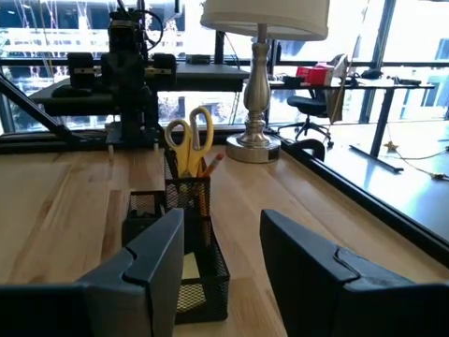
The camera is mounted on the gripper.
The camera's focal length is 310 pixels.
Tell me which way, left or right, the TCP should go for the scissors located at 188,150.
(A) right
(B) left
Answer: B
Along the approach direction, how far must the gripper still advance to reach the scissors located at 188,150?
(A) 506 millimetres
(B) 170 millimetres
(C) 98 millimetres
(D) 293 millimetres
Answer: D
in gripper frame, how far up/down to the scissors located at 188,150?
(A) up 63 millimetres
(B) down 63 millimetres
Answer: B
